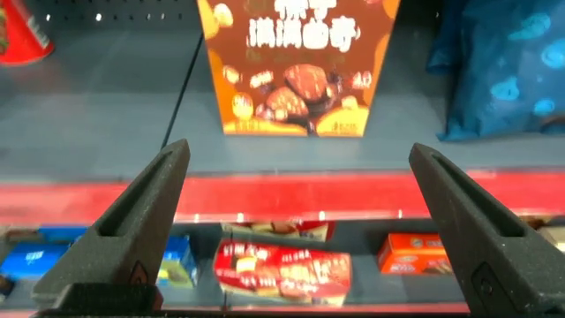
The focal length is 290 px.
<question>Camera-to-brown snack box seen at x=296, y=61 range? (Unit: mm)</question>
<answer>220</answer>
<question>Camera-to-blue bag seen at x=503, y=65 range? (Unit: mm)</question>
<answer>234</answer>
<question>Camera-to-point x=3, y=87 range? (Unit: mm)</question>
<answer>338</answer>
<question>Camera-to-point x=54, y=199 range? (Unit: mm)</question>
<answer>256</answer>
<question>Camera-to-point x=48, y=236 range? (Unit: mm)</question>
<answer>513</answer>
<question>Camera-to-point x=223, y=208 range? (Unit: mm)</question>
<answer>256</answer>
